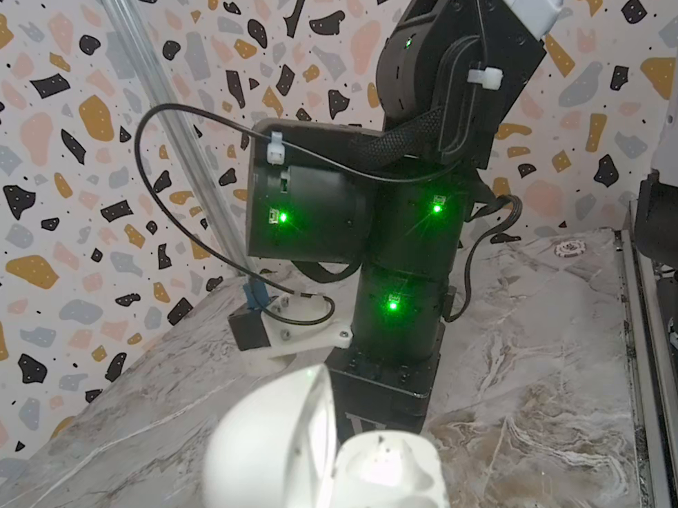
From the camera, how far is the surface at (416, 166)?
248 mm

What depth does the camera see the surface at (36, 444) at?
662 mm

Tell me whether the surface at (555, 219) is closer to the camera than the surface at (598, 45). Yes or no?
no

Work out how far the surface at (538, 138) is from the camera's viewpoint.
684 mm

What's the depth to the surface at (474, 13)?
222 mm

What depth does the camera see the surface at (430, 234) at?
253 mm

